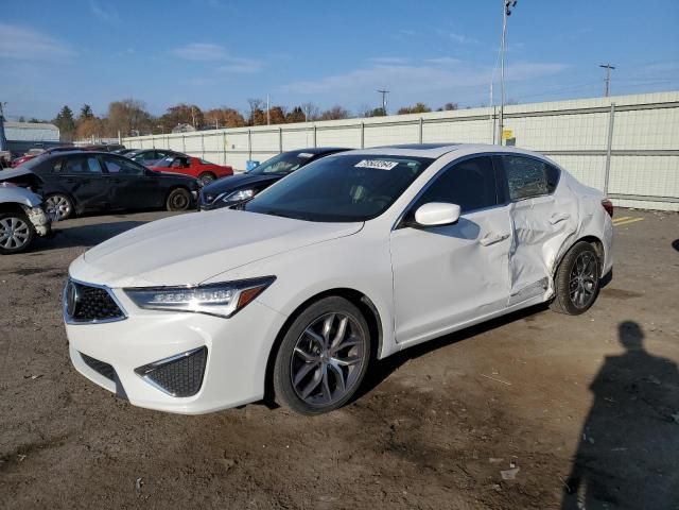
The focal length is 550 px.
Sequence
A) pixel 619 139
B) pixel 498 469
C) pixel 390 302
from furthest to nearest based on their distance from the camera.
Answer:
pixel 619 139 > pixel 390 302 > pixel 498 469

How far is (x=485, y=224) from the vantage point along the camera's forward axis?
4.10 metres

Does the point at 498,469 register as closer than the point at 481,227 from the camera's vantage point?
Yes

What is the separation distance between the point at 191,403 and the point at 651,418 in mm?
2725

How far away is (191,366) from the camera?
2.82 meters

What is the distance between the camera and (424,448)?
9.86ft

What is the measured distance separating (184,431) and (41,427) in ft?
2.78

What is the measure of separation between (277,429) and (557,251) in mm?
2979

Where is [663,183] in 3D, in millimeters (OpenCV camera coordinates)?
(8216, -1815, 13836)

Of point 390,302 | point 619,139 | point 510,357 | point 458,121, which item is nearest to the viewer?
point 390,302

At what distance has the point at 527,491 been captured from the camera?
8.61ft

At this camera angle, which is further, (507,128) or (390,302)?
(507,128)

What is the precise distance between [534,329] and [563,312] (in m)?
0.50

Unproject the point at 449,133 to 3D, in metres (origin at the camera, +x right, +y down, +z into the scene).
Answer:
(3.76, -4.16, 18.70)

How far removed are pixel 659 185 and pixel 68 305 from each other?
1460cm

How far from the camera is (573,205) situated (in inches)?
198

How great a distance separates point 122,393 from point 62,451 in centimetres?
47

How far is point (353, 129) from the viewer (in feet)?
74.5

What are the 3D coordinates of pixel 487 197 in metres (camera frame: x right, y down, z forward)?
(1.16, -0.45, 4.27)

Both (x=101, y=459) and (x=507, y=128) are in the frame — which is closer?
(x=101, y=459)

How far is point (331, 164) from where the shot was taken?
464 cm

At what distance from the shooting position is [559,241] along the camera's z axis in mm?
4812

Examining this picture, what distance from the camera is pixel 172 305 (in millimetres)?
2832
